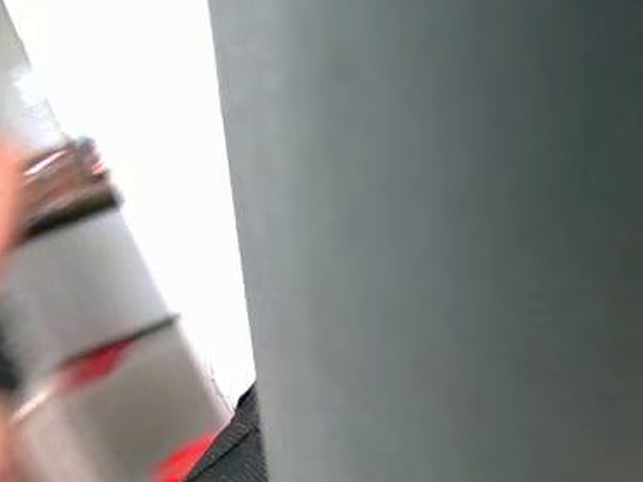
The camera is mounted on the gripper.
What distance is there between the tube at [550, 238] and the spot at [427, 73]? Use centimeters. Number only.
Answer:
1.3
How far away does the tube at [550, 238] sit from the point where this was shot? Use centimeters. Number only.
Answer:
4.4
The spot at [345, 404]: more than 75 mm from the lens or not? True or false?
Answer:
False
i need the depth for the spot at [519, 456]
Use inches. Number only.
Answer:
2.0
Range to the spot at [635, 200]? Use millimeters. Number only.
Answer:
43
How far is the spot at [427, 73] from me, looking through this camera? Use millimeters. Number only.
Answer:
45
